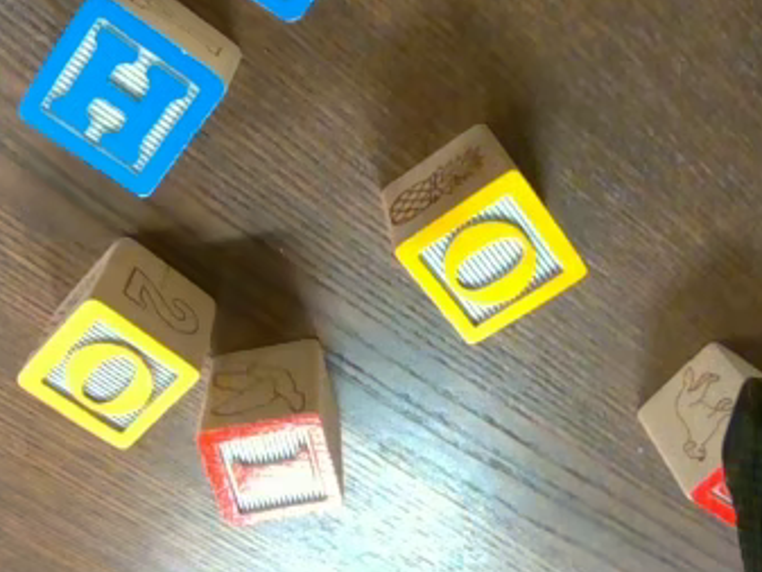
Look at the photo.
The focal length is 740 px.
### If grasping right here misses the cube near (116, 367), should the retry be further to the left or right in the camera view? Return JSON.
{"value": "left"}

### Going by the picture, should the cube near (116, 367) be shifted right or left to make it less off-centre? Return JSON.
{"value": "right"}

